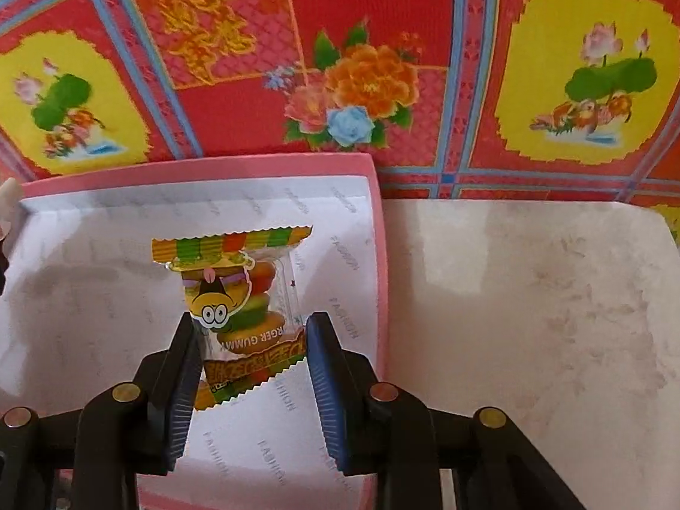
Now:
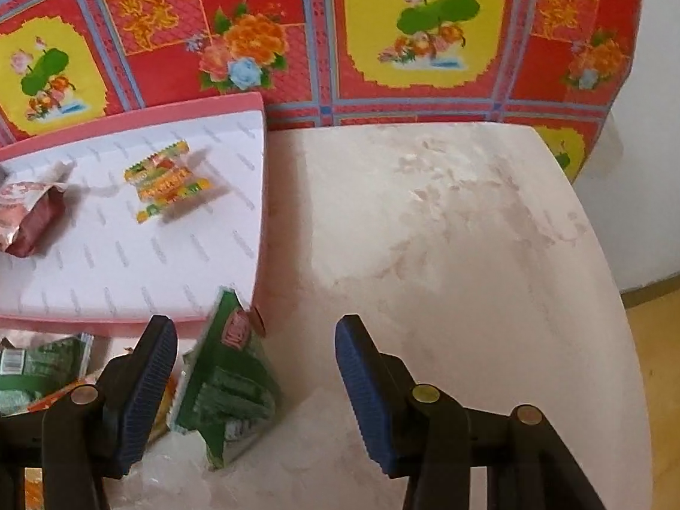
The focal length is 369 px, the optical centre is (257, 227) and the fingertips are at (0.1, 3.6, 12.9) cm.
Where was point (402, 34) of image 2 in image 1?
[568, 100]
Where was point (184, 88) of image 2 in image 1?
[260, 137]
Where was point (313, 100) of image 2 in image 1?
[435, 167]
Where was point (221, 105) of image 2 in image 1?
[314, 164]
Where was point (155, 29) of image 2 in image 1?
[219, 54]
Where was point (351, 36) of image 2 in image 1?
[506, 93]
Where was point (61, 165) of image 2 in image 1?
[93, 212]
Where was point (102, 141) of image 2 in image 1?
[144, 192]
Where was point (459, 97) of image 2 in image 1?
[600, 175]
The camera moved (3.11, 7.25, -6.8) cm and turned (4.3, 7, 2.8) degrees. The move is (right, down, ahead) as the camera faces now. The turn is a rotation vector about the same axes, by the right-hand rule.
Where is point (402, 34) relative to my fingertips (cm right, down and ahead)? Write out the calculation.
In image 1: (568, 100)
Lens distortion: large, but it mostly cancels out here
With the camera's turn undone = (568, 100) rotated by (-4.3, -7, -2.8) degrees = (487, 127)
Disparity in y = 127 - 34 = 93 px
Pixels from centre = 127 - 227 = -100 px
Depth = (focal length * move down - pixels from centre * move ahead) / disparity = (369 * 7.25 - (-100) * (-6.8)) / 93 = (2675.25 - 680) / 93 = 1995.25 / 93 = 21.5 cm
Right of the camera ~ 10.0 cm
Down from the camera ~ -13.3 cm
Offset = (right, down, depth) - fingertips = (10.0, -13.3, 21.5) - (0.1, 3.6, 12.9) = (9.9, -16.9, 8.6) cm
If I closed now, would that point be between the fingertips? no
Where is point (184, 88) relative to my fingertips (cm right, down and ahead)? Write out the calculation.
In image 1: (260, 137)
Lens distortion: too large to triangulate
Estimated depth ~ 26.2 cm
Right of the camera ~ -5.5 cm
Down from the camera ~ -10.6 cm
Offset = (right, down, depth) - fingertips = (-5.5, -10.6, 26.2) - (0.1, 3.6, 12.9) = (-5.6, -14.2, 13.3) cm
If I closed now, would that point be between the fingertips? no
